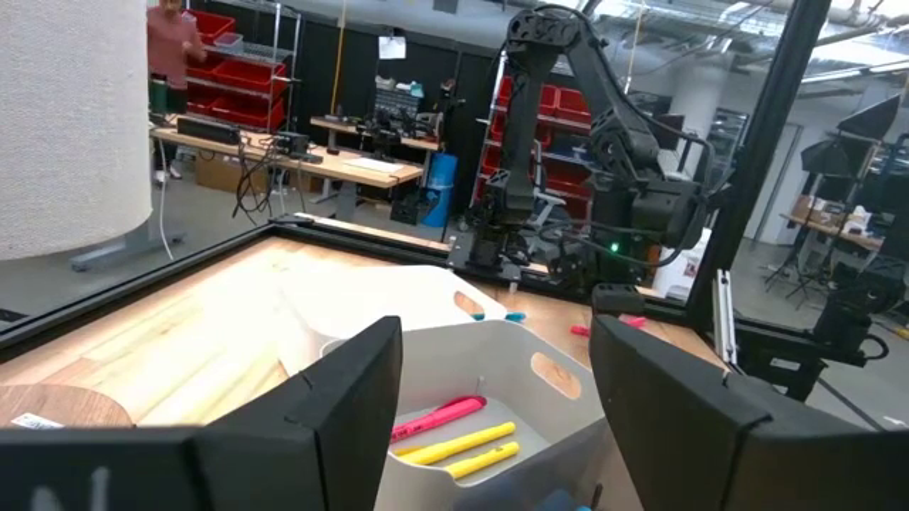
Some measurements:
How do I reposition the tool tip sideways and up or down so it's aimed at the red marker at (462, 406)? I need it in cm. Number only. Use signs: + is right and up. -0.8, -20.5
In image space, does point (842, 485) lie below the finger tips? yes
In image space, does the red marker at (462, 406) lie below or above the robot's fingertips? below
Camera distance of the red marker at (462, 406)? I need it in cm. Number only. 40.5
